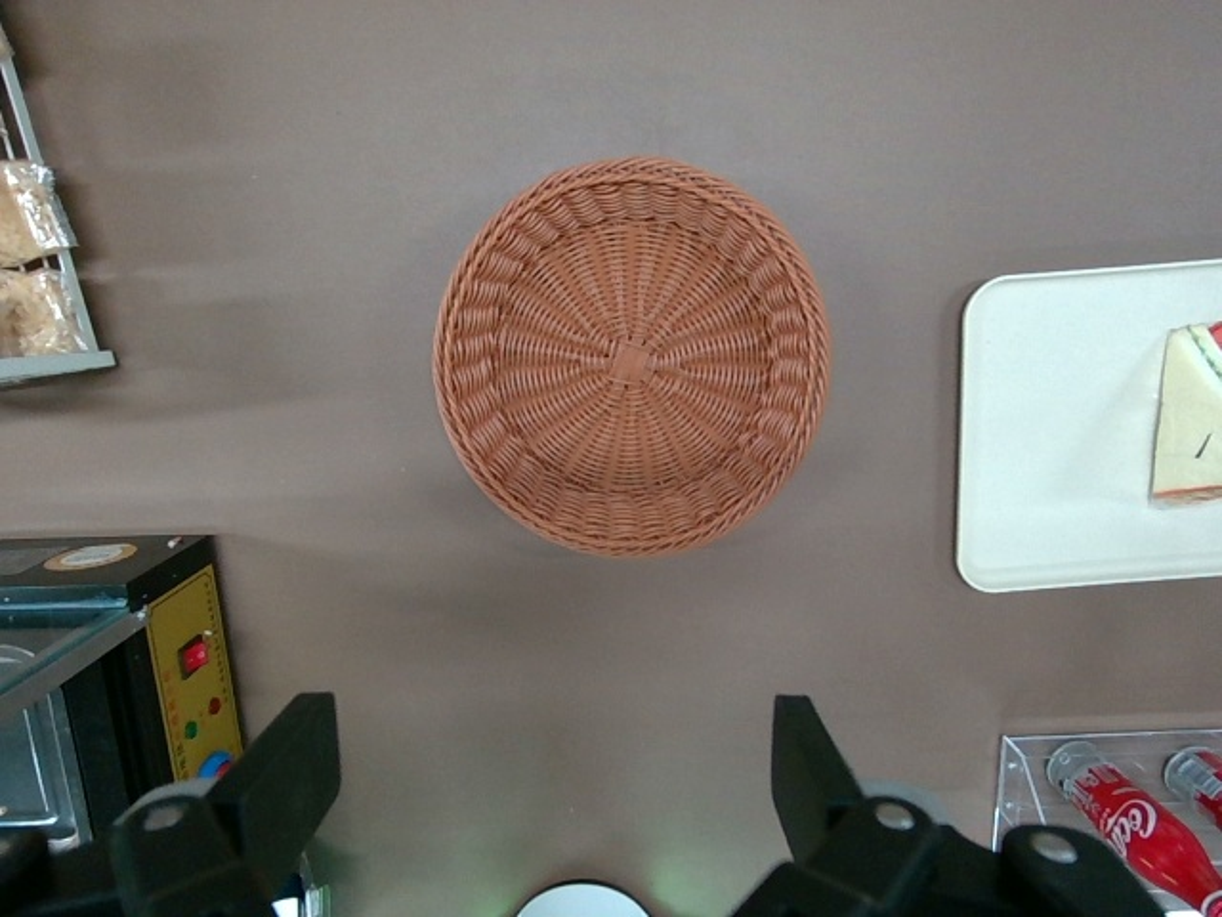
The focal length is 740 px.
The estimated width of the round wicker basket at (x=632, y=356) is 29.2 centimeters.
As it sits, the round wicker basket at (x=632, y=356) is 5.9 centimeters tall.
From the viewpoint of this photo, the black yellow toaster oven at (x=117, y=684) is 52.7 centimeters away.
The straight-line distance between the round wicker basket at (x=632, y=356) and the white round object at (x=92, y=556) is 45.3 centimeters.
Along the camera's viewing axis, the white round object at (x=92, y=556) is 57.7 centimeters out.
